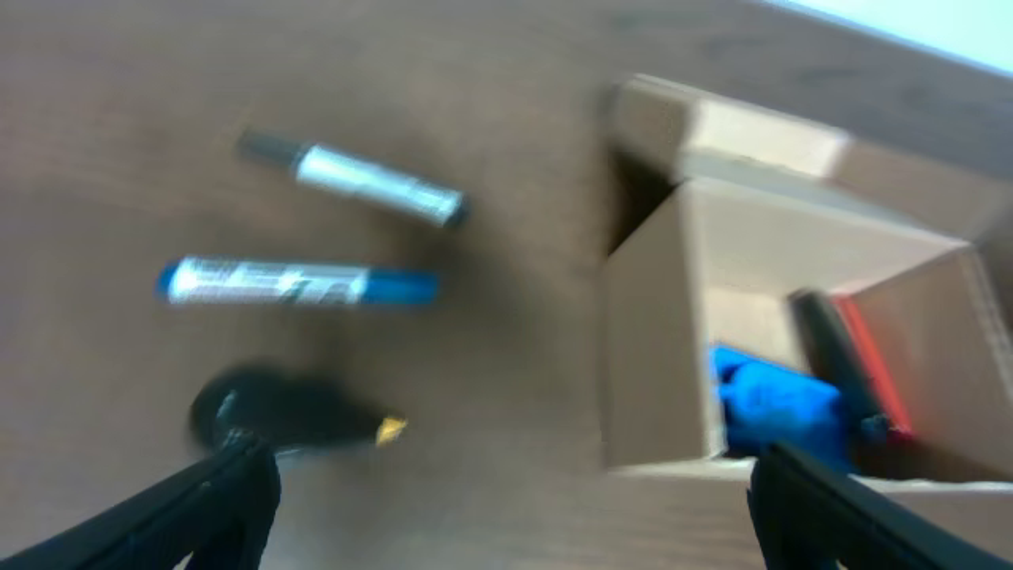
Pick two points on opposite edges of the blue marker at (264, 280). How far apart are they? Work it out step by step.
Actual size ~ 14.2 cm
Opposite edges: (159, 279), (436, 283)
Size in the image = sqrt((436 - 159)**2 + (283 - 279)**2) = 277 px
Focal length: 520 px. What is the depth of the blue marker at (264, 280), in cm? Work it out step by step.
Depth = focal length * actual size / size in the image = 520 * 14.2 / 277 = 26.7 cm
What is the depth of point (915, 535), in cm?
6.1
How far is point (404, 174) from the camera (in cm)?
33.3
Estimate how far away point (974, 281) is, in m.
0.294
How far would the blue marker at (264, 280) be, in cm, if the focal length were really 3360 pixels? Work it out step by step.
Depth = focal length * actual size / size in the image = 3360 * 14.2 / 277 = 172.2 cm
